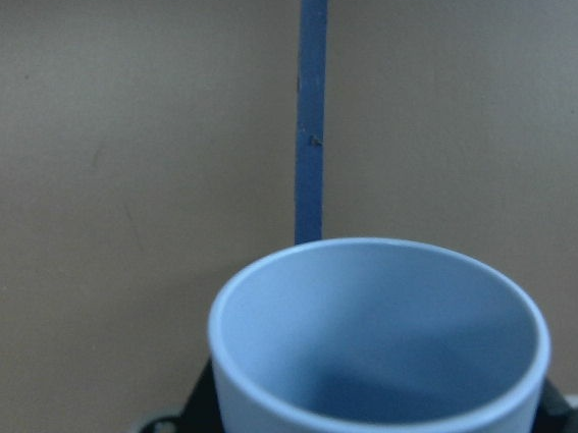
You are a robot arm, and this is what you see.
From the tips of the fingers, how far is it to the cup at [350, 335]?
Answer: 0.7 inches
